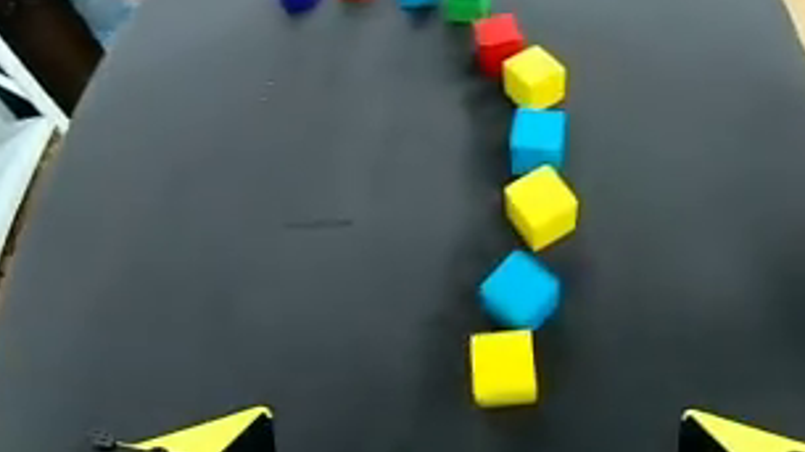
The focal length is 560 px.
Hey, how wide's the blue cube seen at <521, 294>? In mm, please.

37 millimeters

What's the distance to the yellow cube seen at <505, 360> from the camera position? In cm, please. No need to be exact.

27 centimeters

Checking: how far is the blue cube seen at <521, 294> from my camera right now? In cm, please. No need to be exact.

28 centimeters

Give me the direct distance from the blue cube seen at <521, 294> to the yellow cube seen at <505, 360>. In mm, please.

35 millimeters

